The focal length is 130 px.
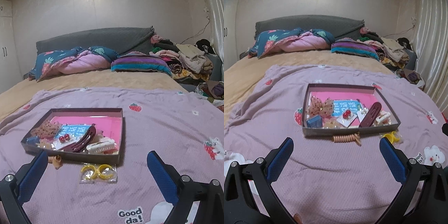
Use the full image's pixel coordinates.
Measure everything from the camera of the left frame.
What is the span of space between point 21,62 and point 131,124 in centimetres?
300.1

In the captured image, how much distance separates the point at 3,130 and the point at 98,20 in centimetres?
223.4

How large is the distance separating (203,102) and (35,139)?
2.531 ft

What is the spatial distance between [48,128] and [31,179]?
359mm

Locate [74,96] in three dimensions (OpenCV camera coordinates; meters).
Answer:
(-0.206, -0.086, 0.661)

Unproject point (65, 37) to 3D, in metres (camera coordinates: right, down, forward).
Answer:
(-0.800, -1.352, 1.847)

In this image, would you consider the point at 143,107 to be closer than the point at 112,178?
No

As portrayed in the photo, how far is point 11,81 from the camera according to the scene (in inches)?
79.28

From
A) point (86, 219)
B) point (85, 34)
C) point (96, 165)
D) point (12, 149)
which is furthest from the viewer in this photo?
point (85, 34)

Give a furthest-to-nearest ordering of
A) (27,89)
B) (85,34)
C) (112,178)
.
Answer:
(85,34) → (27,89) → (112,178)

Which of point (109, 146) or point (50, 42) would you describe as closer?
point (109, 146)

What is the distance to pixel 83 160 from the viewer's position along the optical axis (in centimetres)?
28.6

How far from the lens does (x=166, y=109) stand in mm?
498

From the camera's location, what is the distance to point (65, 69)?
4.134 ft

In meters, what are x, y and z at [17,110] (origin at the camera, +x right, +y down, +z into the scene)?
(-0.581, -0.020, 0.607)

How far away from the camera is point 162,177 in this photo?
8.0cm

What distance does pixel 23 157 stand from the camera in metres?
0.292

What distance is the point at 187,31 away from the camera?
1.645 meters

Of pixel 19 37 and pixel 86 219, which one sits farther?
pixel 19 37

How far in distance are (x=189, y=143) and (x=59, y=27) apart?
8.501ft

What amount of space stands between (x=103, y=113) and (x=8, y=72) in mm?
2709

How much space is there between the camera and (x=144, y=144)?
338 millimetres

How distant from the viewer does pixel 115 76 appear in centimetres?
106.0
